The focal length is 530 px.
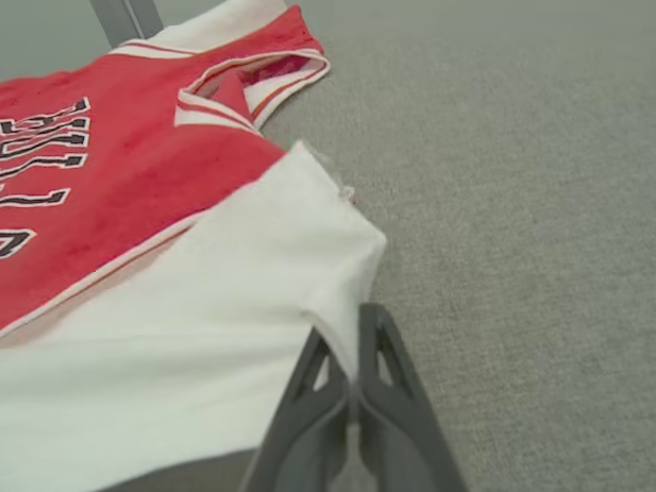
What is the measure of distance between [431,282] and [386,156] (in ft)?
0.26

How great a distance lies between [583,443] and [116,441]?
123 millimetres

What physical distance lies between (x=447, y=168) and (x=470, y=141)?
22 millimetres

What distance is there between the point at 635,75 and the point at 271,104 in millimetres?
186

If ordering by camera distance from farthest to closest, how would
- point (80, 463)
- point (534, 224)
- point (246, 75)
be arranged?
point (246, 75)
point (534, 224)
point (80, 463)

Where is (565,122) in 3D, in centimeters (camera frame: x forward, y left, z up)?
(24.0, -10.8, 5.6)

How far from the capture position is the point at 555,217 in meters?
0.20

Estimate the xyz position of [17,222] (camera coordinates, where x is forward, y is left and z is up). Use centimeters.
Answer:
(23.4, 13.8, 1.0)

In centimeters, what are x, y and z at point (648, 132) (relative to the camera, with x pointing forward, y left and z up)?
(22.6, -13.9, 4.9)

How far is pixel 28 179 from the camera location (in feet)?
0.87

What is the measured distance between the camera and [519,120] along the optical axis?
0.25m

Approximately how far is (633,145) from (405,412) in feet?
0.66

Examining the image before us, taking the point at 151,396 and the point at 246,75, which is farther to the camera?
the point at 246,75

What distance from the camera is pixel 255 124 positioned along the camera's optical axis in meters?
0.28

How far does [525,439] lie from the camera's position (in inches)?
5.53

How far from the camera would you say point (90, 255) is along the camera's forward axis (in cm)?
20.3

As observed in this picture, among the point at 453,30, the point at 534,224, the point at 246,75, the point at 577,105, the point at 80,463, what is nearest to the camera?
the point at 80,463

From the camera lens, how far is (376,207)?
21.6cm

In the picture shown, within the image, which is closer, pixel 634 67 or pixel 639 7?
pixel 634 67

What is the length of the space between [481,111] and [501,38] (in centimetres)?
8.8

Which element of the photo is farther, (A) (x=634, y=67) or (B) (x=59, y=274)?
(A) (x=634, y=67)

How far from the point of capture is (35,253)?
0.21m

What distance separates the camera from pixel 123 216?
212 mm
